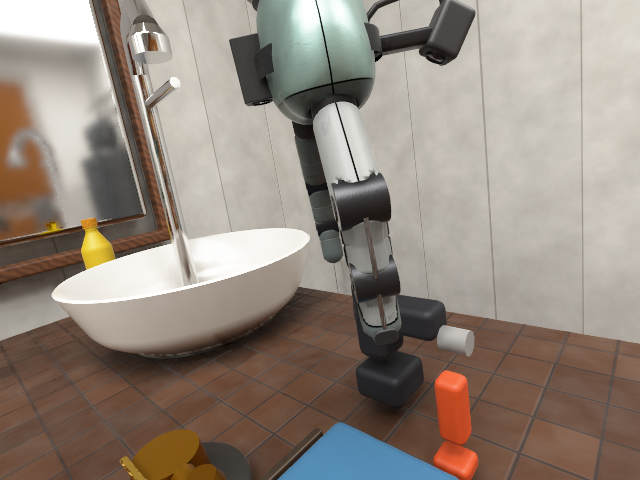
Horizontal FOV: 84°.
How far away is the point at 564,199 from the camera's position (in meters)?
1.240

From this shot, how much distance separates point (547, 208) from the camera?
50.43 inches

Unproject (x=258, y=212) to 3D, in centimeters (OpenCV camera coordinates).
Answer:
(-27.6, -12.4, 159.9)

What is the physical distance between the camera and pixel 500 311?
148.9 centimetres

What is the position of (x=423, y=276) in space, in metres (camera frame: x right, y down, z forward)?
(0.493, 0.174, 1.693)

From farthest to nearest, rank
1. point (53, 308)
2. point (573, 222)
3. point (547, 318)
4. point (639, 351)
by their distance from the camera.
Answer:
point (547, 318) > point (573, 222) > point (53, 308) > point (639, 351)

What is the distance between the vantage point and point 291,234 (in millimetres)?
775

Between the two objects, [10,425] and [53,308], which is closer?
[10,425]

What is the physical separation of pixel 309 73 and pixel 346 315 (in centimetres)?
51.1

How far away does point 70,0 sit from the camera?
1004mm

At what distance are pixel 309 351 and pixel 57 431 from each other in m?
0.317

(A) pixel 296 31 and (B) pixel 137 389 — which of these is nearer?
(A) pixel 296 31

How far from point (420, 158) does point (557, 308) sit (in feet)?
2.606

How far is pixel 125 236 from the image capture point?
1.198m

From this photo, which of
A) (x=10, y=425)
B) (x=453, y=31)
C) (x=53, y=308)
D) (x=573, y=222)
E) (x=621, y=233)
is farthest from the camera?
(x=573, y=222)

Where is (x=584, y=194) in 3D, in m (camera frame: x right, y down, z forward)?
(0.891, -0.153, 1.198)

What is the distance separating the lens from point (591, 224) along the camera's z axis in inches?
47.50

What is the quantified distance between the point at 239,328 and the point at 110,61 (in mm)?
1094

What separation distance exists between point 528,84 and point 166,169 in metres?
1.210

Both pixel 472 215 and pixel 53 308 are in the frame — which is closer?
pixel 53 308

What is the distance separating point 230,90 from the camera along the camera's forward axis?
147.8 centimetres

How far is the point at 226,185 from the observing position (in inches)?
58.11

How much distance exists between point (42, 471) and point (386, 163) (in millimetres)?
1558
